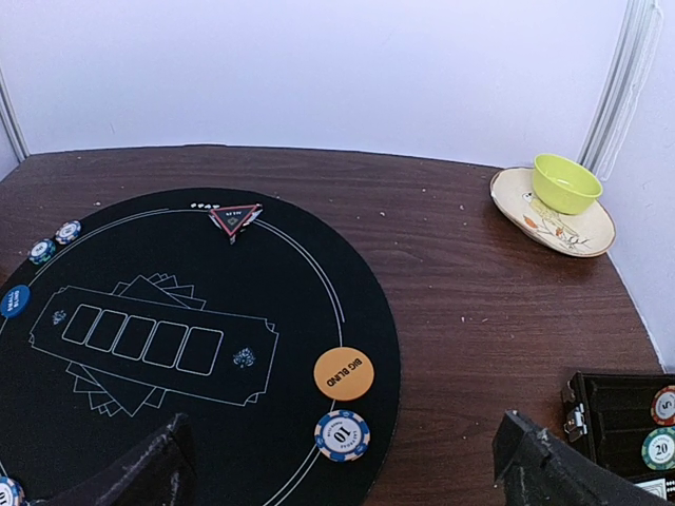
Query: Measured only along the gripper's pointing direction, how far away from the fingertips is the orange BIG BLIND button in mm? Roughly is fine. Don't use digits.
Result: one hundred fifty-five millimetres
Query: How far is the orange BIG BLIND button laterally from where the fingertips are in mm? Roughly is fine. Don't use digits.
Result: left two millimetres
